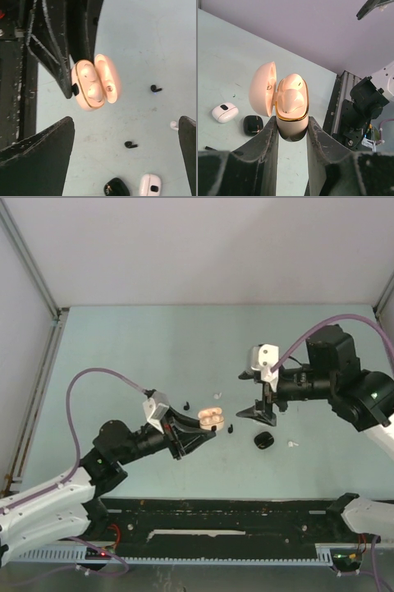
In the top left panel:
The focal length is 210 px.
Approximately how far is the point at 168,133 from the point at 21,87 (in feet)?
1.149

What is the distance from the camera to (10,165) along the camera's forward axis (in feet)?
0.250

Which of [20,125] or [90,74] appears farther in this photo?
[20,125]

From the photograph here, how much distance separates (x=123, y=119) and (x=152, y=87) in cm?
10.8

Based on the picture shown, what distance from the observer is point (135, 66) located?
528 mm

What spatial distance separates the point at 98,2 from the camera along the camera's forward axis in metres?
0.221

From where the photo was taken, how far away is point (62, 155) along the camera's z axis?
0.127 meters

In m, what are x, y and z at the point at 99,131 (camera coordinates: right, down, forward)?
(0.004, 0.074, 0.476)

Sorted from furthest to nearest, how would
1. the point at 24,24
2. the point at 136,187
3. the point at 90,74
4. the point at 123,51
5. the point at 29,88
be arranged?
the point at 123,51 > the point at 29,88 > the point at 136,187 > the point at 24,24 > the point at 90,74

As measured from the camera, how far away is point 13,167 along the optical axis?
7.6 cm

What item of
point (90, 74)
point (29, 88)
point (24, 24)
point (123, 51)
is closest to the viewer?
point (90, 74)

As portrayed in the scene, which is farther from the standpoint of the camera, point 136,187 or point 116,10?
point 116,10

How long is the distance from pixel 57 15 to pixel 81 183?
34.7cm

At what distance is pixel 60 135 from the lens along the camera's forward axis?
0.401 ft

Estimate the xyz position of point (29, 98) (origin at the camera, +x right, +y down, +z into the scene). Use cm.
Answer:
(-14.6, 0.1, 48.4)

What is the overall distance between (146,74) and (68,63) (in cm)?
33.5

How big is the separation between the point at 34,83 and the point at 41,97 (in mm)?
37

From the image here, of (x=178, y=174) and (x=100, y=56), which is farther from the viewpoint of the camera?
(x=178, y=174)

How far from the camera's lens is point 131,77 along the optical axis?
519 millimetres

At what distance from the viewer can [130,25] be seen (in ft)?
1.836

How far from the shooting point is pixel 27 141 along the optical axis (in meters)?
0.105

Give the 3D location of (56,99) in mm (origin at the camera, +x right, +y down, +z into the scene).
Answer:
(-89, 4, 487)

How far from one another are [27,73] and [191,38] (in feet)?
1.449
